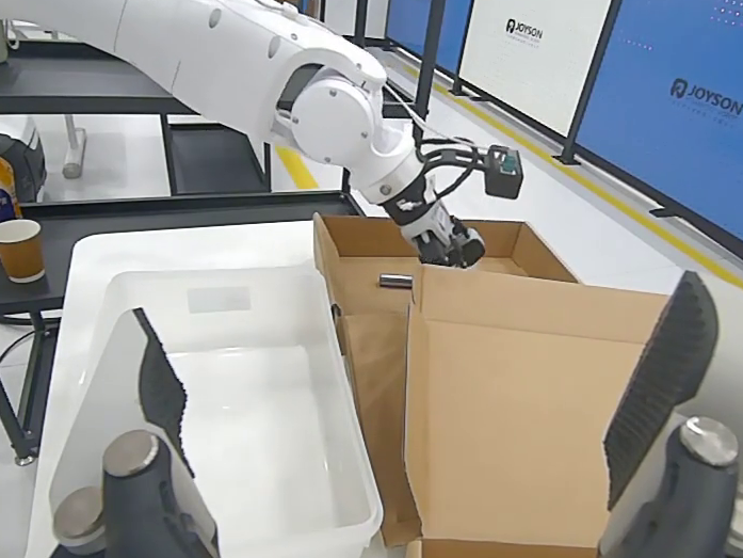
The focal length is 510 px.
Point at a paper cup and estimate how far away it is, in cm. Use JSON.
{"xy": [16, 243], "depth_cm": 99.8}
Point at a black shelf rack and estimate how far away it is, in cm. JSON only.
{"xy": [45, 79], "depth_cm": 80.8}
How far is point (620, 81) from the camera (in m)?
2.618
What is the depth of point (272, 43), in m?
0.412
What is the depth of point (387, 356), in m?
0.474
